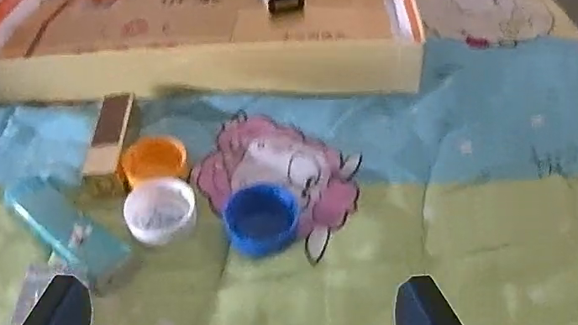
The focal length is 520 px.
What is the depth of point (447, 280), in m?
0.18
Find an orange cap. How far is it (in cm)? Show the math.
Position in the image: (156, 158)
Edge pixels: (118, 167), (186, 153)
Span in pixels = √((186 − 118)² + (167 − 153)²) = 69 px
True span ≈ 3.3 cm
Depth = focal length × true span ÷ span in pixels = 520 × 3.3 ÷ 69 = 24.9 cm
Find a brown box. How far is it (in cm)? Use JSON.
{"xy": [110, 151], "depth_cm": 24.0}
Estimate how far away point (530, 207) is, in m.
0.20
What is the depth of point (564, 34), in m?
0.30
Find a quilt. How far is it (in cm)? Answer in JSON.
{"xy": [509, 243], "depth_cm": 19.2}
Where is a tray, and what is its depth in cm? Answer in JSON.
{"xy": [190, 74], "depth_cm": 27.7}
